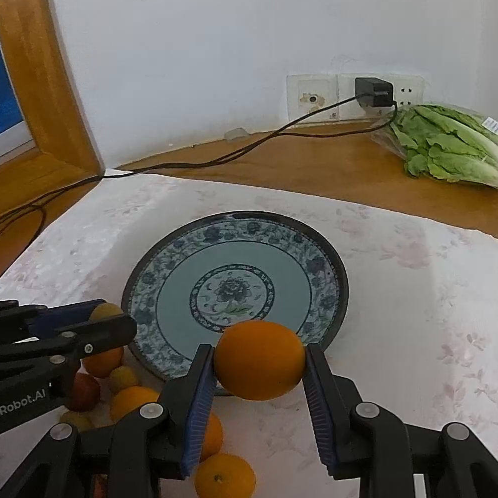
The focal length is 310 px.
From the camera's spot, on which side of the rounder orange located at (x=259, y=358) should I tell someone to look for the charger, right or left?
right

Does nudging the charger toward the right edge of the picture mean closing in on the rounder orange located at (x=259, y=358) sideways?
no

Suppose scene points in front of the lens get negative z values. Which object's z is the maximum of the two, the rounder orange located at (x=259, y=358) or the charger?
the rounder orange

With a gradient filter shading the upper part of the frame, which of the rounder orange located at (x=259, y=358) or the charger receives heavier shading?
the charger

